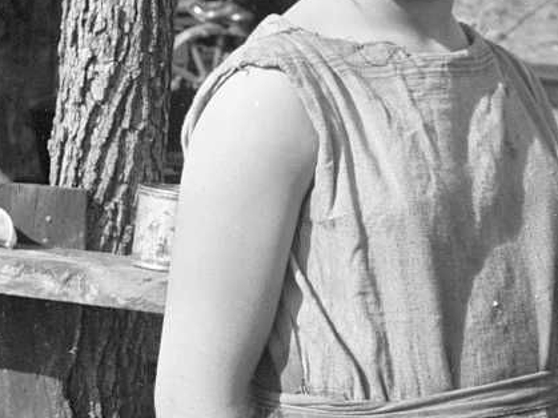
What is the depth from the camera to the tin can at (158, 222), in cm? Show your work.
Opposite edges: (159, 184), (150, 269)
Physical size across the view ≈ 15.0 cm
Size in the image = sqrt((159 - 150)^2 + (269 - 184)^2) = 85 px
Focal length ≈ 1570 px
Depth = focal length * physical size / size in the image = 1570 * 15.0 / 85 = 277.1 cm
